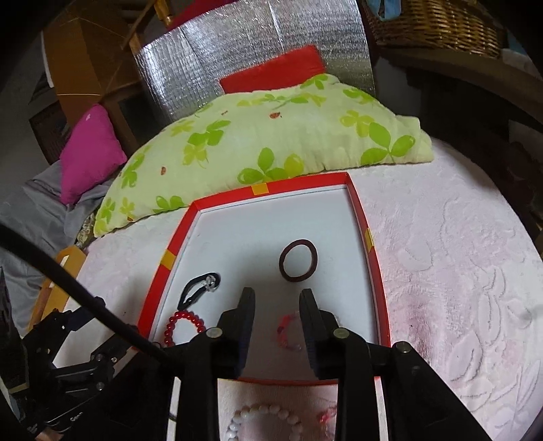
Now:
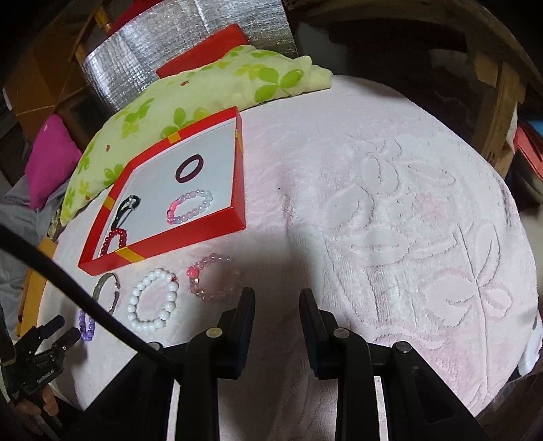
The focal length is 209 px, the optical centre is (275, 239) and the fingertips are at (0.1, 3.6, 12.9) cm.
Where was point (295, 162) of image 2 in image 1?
[427, 292]
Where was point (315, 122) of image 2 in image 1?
[435, 225]
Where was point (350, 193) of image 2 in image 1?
[468, 342]
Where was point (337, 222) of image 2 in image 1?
[457, 374]
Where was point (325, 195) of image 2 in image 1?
[451, 343]
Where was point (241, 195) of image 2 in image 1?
[386, 335]
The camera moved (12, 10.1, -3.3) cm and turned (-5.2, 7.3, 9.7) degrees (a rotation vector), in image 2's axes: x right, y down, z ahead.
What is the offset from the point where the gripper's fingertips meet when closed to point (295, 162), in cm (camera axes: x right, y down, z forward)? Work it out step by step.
In image 1: (427, 292)
Lens distortion: too large to triangulate
Depth by eye ≈ 22.8 cm
Right of the camera ≈ 2.3 cm
Down from the camera ≈ -8.8 cm
Offset = (right, down, depth) - fingertips = (2.3, -8.8, 22.8) - (0.1, 3.6, 12.9) = (2.2, -12.4, 9.9) cm
Between the fingers? no
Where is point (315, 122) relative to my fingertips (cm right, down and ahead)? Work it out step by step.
In image 1: (435, 225)
Lens distortion: too large to triangulate
Depth by eye ≈ 27.3 cm
Right of the camera ≈ 5.9 cm
Down from the camera ≈ -17.3 cm
Offset = (right, down, depth) - fingertips = (5.9, -17.3, 27.3) - (0.1, 3.6, 12.9) = (5.8, -20.9, 14.4) cm
Between the fingers? no
